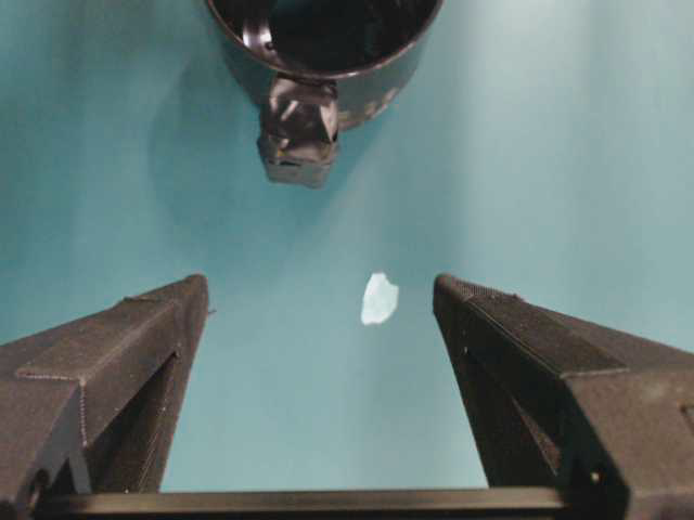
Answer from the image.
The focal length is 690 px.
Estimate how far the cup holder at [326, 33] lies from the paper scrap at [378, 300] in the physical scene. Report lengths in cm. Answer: 9.9 centimetres
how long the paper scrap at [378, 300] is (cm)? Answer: 1.9 centimetres
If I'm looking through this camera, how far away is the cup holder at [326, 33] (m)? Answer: 0.251 metres
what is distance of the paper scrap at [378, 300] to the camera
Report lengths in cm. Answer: 24.9 centimetres
